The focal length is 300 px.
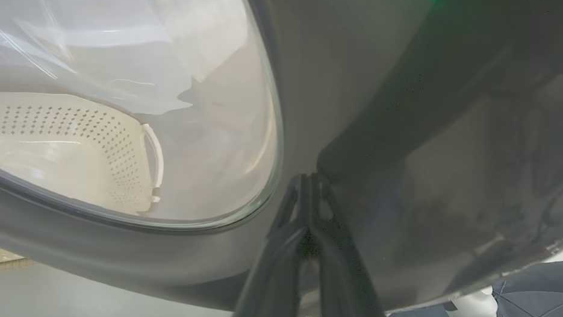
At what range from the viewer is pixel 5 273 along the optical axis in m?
0.462

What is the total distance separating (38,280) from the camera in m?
0.483

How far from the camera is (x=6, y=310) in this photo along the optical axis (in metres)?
0.449

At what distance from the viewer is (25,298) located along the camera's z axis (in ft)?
1.533
